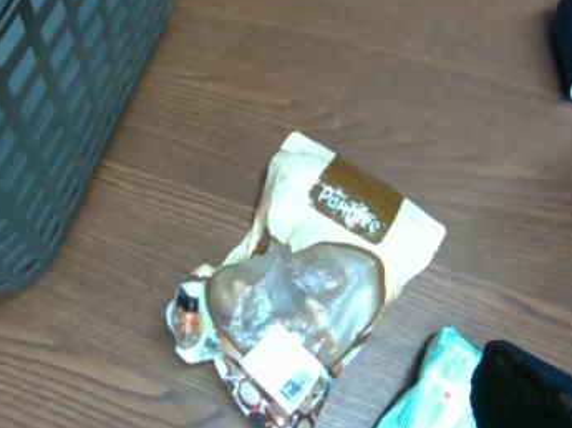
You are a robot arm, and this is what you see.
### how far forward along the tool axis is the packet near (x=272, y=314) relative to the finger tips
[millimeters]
approx. 232 mm

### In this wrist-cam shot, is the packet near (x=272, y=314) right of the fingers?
yes

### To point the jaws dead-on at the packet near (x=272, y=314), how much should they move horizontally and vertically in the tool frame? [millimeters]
right by 42 mm, then down by 188 mm

